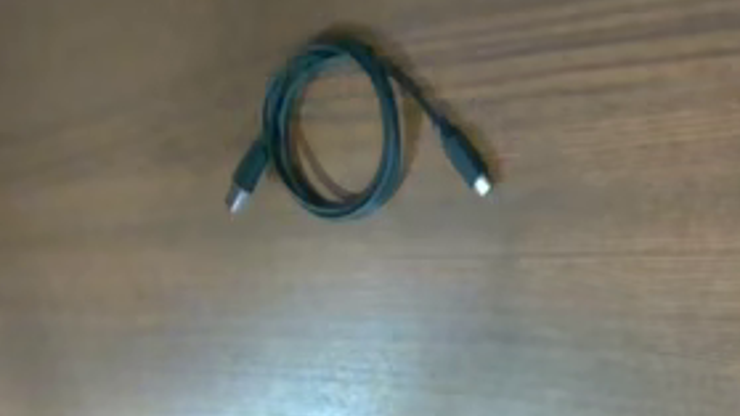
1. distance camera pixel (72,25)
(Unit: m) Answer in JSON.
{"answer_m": 0.582}
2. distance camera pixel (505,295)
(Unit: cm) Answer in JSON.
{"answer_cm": 39.0}
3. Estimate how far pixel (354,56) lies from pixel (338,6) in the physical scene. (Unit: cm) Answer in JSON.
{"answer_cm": 2.9}
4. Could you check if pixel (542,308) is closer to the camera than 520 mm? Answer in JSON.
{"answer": true}
